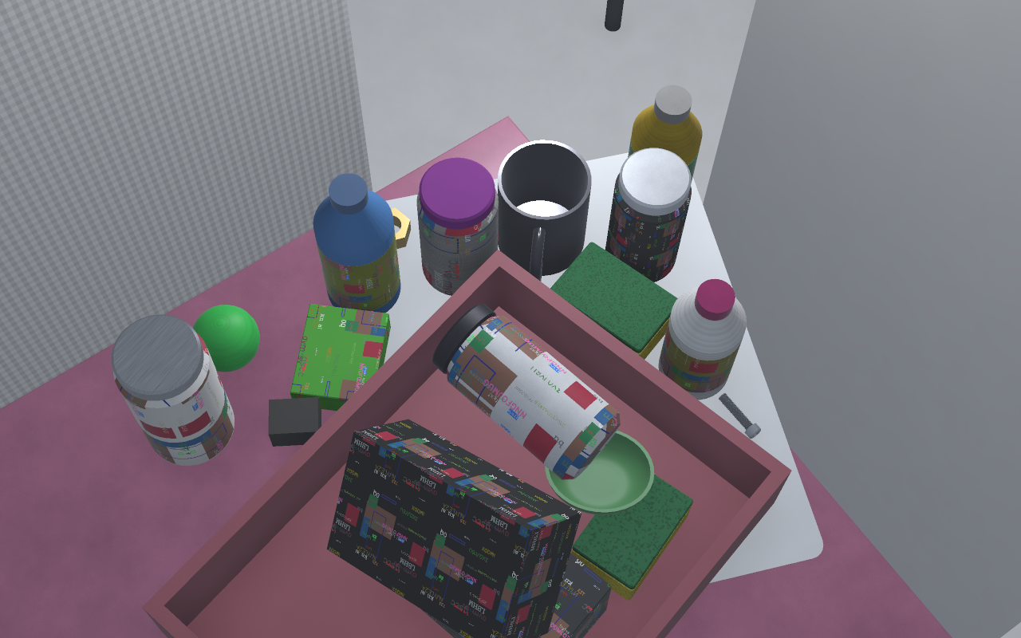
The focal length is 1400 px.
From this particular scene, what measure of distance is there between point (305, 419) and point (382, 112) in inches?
49.29

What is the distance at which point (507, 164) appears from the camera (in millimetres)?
1193

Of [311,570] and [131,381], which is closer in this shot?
[131,381]

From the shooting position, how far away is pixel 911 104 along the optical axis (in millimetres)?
1346

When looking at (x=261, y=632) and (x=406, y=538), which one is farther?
(x=261, y=632)

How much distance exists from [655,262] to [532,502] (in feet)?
1.037

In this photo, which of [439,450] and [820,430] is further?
[820,430]

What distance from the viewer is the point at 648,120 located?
1.172 meters

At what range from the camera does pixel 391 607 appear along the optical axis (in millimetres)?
1106

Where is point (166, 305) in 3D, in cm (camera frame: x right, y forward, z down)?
(-45.6, 186.1, -1.7)

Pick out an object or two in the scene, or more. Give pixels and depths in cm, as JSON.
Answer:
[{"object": "bowl", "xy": [609, 478], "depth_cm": 111.4}, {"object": "bottle", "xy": [703, 338], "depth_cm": 110.6}]

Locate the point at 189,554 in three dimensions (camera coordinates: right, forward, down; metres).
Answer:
(-0.257, 1.127, 0.189)

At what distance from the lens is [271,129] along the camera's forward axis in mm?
1700

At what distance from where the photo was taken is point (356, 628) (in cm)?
109.8

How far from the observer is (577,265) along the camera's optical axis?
120.6cm

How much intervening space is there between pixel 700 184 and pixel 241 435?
126.3cm

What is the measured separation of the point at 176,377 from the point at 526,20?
1517 mm

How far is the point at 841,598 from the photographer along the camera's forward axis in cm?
111.8
